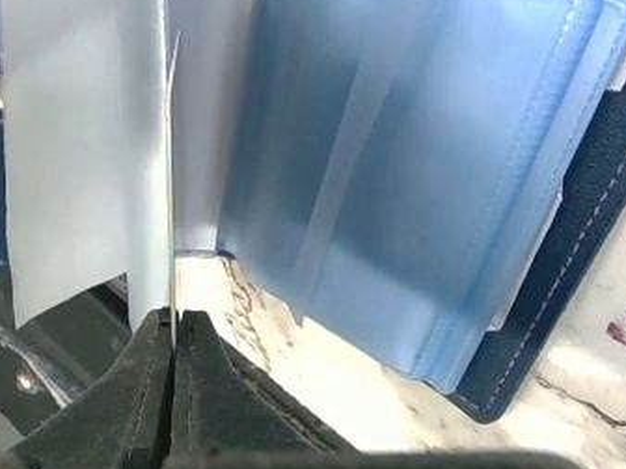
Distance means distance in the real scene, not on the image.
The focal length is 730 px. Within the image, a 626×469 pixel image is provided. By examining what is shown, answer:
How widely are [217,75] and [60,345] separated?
0.600ft

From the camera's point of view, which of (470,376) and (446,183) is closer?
(446,183)

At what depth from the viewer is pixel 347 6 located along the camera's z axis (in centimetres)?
14.2

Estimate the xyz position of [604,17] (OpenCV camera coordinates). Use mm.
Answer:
(45, -34, 121)

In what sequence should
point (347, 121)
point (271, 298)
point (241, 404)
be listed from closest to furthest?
point (241, 404) → point (347, 121) → point (271, 298)

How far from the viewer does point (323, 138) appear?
0.515 ft

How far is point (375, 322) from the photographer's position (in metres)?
0.173

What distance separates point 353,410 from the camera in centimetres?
20.8

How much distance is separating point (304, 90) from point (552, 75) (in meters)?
0.049

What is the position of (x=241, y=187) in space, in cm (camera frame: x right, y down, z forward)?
(-1.7, -1.1, 17.2)

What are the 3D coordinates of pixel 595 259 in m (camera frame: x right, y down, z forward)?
(0.053, 0.005, 0.146)

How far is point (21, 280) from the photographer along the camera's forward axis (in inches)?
5.69

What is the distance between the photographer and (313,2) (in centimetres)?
14.5

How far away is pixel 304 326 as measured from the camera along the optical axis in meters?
0.205

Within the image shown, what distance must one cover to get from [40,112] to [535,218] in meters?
0.095

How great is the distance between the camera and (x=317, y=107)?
0.506 feet

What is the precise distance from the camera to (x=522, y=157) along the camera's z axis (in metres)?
0.136

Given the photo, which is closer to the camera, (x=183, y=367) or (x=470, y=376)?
(x=183, y=367)

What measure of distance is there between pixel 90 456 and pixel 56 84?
0.278 ft

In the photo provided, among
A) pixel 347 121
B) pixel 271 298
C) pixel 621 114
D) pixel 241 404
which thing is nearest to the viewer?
pixel 241 404

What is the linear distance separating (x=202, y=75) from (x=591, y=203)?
79 millimetres

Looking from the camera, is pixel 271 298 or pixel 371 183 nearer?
pixel 371 183

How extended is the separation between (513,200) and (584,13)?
35mm
